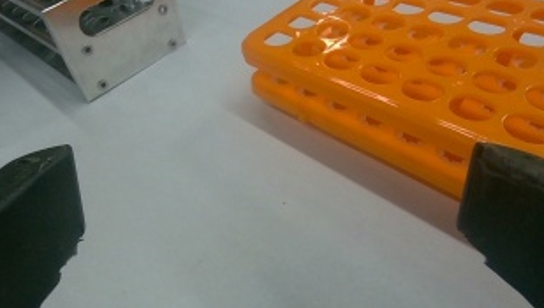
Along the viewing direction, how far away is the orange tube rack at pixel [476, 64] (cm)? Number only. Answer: 19.1
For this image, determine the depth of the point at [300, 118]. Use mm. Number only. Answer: 246
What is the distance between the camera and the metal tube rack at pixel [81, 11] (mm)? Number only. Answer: 253
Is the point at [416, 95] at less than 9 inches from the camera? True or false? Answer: true
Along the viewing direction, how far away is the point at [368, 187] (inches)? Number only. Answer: 8.2
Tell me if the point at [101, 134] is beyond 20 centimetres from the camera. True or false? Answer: true
